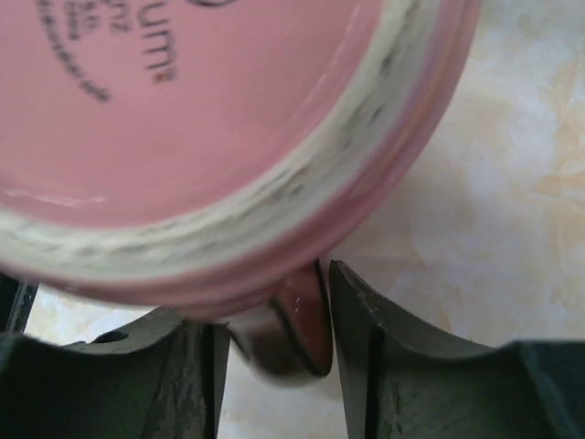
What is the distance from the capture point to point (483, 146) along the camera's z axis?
0.476ft

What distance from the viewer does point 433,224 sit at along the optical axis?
0.15 m

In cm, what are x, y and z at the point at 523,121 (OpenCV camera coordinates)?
(9.3, -4.1, 14.3)

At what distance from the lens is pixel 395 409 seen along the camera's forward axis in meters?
0.07

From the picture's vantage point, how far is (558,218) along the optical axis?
142 mm

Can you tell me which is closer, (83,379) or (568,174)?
(83,379)

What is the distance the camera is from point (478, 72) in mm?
145

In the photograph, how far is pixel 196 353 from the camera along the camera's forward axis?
0.281ft

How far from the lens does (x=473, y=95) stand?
0.477ft

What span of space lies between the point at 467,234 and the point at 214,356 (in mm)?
109

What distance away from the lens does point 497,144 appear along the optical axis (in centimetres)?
14.4

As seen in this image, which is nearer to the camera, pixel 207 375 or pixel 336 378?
pixel 207 375

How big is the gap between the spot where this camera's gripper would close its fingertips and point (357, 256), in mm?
32

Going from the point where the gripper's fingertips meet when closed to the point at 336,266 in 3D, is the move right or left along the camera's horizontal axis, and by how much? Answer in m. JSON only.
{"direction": "right", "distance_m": 0.021}

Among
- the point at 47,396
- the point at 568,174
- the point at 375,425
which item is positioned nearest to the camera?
the point at 47,396

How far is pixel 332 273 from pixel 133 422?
0.10 meters

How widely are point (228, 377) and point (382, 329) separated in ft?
0.34

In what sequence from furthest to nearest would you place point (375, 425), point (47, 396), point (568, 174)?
point (568, 174) → point (375, 425) → point (47, 396)

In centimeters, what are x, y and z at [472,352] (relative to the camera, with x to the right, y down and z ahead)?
(3.1, 2.3, 6.2)

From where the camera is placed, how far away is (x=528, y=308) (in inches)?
5.65

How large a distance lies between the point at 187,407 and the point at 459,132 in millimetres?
138

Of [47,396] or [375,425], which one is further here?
[375,425]

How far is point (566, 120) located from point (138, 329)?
169 mm

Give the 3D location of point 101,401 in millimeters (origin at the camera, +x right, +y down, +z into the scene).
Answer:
(-27, 25, 49)

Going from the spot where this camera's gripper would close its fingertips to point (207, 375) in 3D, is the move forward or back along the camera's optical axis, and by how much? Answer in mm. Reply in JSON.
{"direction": "back", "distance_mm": 52}

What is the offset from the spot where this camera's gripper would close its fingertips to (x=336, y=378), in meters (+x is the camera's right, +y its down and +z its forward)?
(0.023, 0.047, 0.005)

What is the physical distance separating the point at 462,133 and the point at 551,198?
4.4cm
